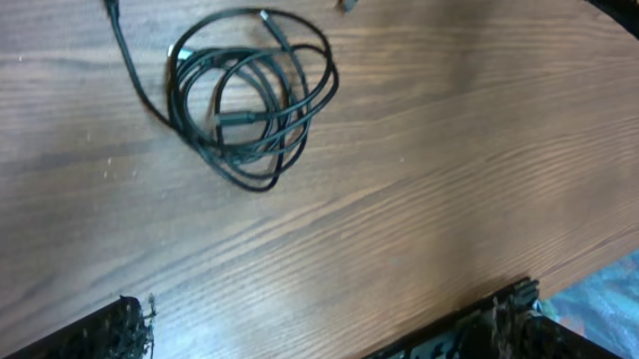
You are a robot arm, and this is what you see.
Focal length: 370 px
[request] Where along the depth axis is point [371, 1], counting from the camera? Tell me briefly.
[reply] 14.5 inches from the camera.
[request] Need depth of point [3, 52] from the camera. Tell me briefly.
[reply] Close to 10.1 inches.
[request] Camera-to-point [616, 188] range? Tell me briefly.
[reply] 24.4 inches from the camera.
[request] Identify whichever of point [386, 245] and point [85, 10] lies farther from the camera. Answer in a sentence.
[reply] Point [386, 245] is further away.
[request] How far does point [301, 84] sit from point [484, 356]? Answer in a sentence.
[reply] My estimate is 14.3 inches.
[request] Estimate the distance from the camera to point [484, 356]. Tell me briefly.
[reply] 16.2 inches or so.
